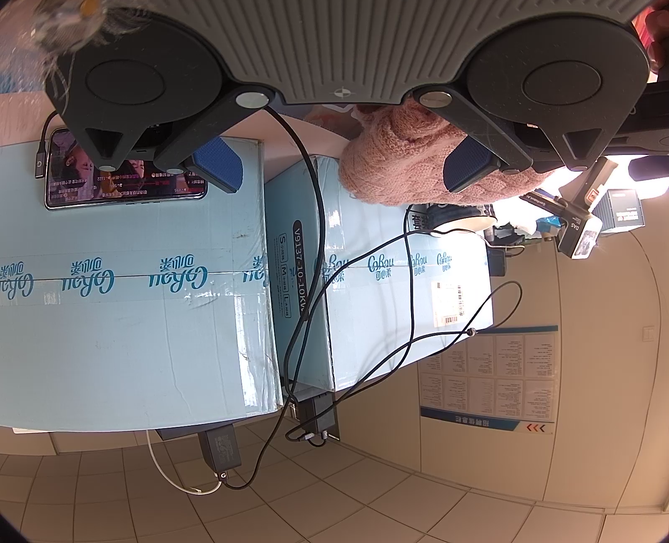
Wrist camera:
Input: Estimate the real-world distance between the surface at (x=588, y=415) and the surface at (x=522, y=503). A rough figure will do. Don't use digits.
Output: Eighty-seven centimetres
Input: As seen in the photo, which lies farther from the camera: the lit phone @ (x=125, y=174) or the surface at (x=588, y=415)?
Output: The surface at (x=588, y=415)
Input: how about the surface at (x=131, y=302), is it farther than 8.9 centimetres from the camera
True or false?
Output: True
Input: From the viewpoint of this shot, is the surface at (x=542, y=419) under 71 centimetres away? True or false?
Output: False
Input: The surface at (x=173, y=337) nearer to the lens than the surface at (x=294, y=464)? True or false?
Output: True
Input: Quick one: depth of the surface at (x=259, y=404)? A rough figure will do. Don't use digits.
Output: Twenty-six centimetres
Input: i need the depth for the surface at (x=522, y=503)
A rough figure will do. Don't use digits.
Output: One hundred fifty-one centimetres
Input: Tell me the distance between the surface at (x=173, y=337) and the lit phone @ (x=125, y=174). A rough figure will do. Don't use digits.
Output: Fifteen centimetres
